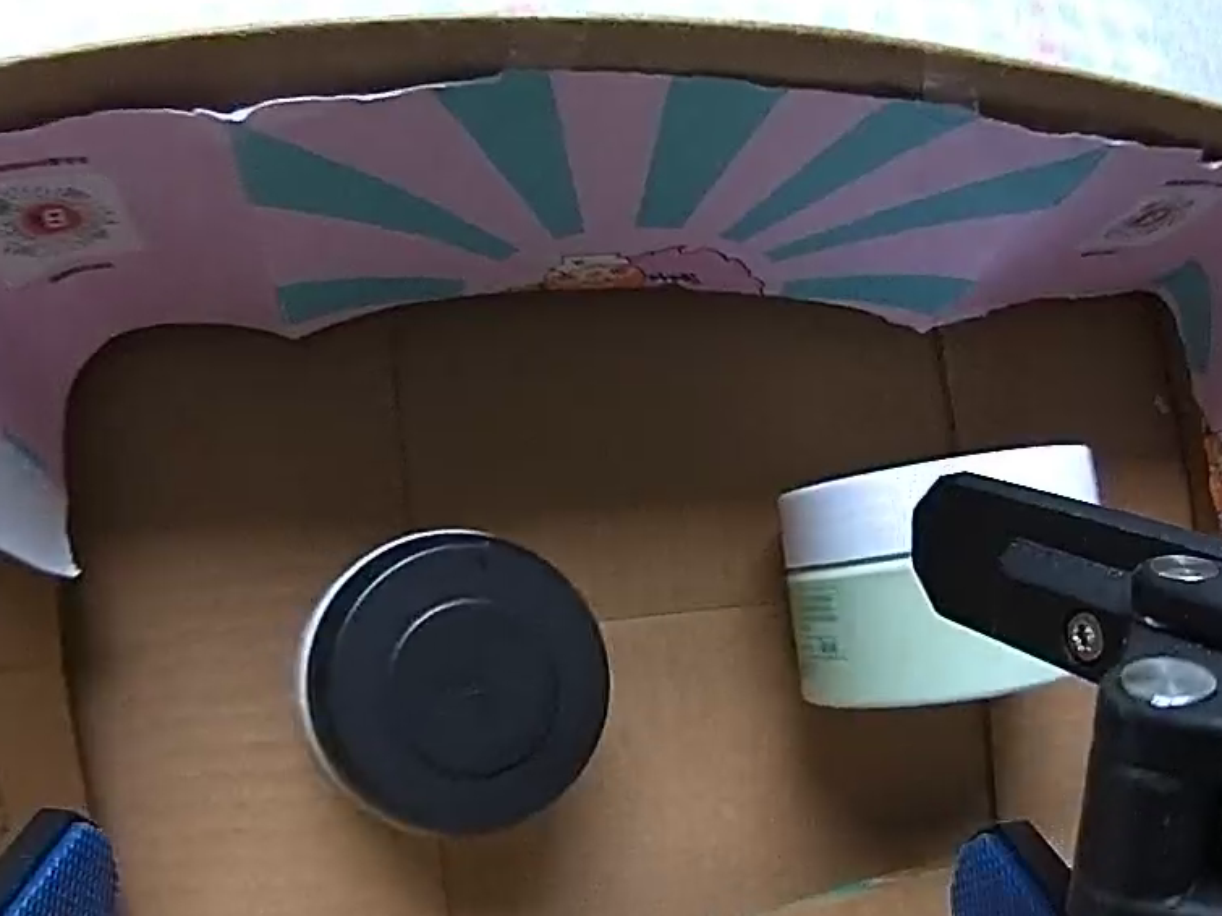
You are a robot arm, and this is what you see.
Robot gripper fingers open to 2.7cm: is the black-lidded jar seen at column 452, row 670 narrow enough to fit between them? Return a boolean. false
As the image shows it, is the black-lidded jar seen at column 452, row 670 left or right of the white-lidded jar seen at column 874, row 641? left
